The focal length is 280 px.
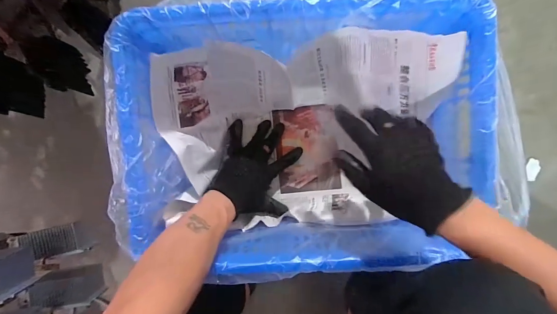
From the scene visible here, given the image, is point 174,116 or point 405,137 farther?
point 174,116

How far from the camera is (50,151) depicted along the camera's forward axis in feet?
2.239

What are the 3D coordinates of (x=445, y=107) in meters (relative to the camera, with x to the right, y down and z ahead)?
(0.252, -0.074, 0.427)

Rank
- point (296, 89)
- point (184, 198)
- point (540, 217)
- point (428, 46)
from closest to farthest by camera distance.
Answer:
point (428, 46), point (184, 198), point (296, 89), point (540, 217)

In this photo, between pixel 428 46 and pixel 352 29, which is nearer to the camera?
pixel 428 46

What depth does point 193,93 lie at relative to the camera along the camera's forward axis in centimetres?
44.2

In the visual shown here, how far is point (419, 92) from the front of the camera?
1.287 ft

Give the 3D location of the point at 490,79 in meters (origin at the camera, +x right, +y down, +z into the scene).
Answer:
(0.265, -0.096, 0.353)

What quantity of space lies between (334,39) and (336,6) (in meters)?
0.075

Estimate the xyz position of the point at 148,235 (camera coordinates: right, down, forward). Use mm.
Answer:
(-178, 107, 388)

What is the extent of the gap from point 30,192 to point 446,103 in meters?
0.870

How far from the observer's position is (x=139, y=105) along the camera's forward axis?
38.9 cm

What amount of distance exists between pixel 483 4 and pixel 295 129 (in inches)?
12.90

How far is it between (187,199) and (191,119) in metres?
0.132

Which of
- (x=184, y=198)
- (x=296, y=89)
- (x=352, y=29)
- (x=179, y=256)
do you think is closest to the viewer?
(x=179, y=256)

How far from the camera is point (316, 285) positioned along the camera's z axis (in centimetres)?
65.3

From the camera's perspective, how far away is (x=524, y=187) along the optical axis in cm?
36.4

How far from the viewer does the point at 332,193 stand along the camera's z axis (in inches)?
21.79

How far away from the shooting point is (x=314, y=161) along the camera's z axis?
556 mm

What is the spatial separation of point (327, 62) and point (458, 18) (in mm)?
182

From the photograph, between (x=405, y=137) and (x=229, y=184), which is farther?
(x=229, y=184)

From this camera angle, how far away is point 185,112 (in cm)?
44.6

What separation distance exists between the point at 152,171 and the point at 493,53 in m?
0.474
